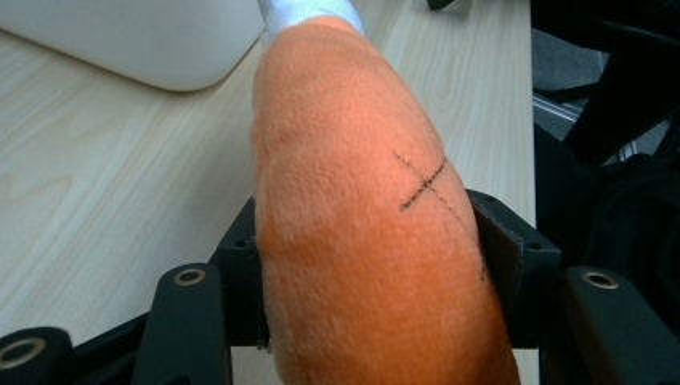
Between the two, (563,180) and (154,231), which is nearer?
(154,231)

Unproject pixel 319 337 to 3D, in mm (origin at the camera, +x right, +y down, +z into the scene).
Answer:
(-4, 25, 60)

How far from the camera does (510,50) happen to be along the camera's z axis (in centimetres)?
29.7

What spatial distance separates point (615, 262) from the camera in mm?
255

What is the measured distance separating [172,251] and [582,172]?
0.391m

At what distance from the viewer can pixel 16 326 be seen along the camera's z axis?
0.425ft

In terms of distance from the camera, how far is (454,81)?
0.849ft

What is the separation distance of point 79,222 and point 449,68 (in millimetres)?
253

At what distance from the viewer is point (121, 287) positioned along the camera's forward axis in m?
0.143

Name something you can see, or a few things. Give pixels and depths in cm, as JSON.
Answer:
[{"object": "plush drumstick", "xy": [361, 217], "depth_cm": 6.2}]

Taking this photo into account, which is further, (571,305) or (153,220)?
(153,220)

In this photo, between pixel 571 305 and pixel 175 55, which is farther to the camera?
pixel 175 55

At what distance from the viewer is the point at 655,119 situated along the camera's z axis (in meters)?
0.425

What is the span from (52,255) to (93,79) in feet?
0.334

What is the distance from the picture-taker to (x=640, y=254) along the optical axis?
25.4 cm

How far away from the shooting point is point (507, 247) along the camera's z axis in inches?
2.93

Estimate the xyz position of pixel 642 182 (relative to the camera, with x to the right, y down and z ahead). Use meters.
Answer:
(0.257, -0.009, 0.293)
